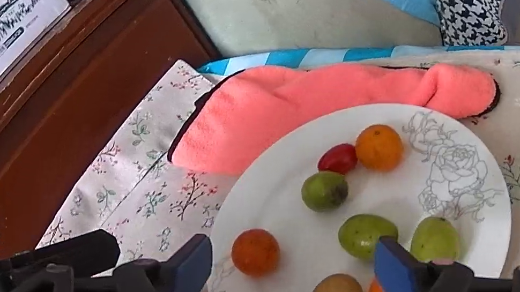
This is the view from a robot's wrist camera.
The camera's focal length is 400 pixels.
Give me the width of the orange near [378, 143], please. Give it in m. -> 0.033 metres
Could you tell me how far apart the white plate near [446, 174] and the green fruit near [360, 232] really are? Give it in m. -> 0.072 metres
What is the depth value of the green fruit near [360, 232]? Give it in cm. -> 22.2 centimetres
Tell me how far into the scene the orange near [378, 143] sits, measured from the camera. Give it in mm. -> 261 millimetres
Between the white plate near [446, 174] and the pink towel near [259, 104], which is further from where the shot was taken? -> The pink towel
